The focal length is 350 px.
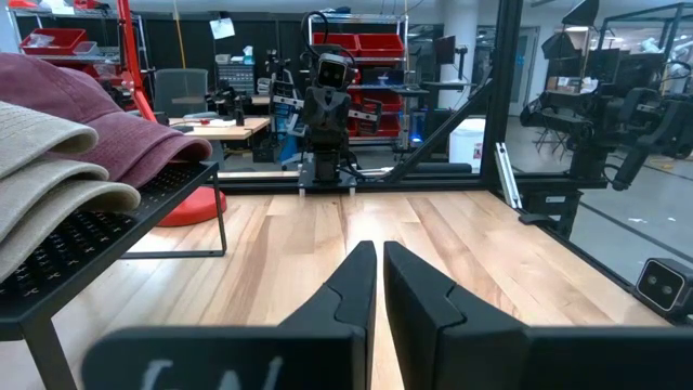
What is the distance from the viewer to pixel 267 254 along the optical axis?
0.510 m

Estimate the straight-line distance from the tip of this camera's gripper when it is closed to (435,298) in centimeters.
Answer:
4.2

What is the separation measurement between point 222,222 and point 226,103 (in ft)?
7.951

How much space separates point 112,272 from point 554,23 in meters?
4.463

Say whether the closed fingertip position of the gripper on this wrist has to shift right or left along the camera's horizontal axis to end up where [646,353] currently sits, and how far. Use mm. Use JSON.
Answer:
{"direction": "right", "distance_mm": 20}

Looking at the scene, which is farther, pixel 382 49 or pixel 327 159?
pixel 382 49

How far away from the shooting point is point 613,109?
2.301 feet

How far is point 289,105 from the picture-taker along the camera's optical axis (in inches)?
23.13

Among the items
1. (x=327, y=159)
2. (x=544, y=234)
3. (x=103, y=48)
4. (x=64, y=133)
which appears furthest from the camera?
(x=103, y=48)

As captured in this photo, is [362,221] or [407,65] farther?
[407,65]

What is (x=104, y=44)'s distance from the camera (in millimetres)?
3812

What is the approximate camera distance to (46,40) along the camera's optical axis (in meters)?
3.563

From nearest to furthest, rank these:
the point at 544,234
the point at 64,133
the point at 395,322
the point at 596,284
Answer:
the point at 395,322, the point at 64,133, the point at 596,284, the point at 544,234

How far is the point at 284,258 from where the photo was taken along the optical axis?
499 mm

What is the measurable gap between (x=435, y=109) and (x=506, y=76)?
148.88 inches

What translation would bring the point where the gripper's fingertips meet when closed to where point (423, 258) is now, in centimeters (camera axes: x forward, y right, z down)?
(39.0, 9.6, 6.6)

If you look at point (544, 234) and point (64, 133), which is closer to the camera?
point (64, 133)

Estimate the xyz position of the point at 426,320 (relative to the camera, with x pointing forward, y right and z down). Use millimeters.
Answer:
(65, 14, 23)

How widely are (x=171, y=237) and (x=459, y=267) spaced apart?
0.443m

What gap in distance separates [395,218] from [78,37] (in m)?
4.524

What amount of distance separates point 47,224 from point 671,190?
4378 millimetres

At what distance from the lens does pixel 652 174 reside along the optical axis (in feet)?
12.063

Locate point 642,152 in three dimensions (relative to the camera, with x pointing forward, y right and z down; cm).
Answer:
(66.7, 56.4, -8.9)

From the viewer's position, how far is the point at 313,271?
46.7cm

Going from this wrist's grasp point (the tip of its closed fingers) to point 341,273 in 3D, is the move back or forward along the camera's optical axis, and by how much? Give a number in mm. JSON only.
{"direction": "back", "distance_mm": 28}

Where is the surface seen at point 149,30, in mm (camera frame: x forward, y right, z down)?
(3770, -2168, -1820)

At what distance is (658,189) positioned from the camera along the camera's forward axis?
3.251 metres
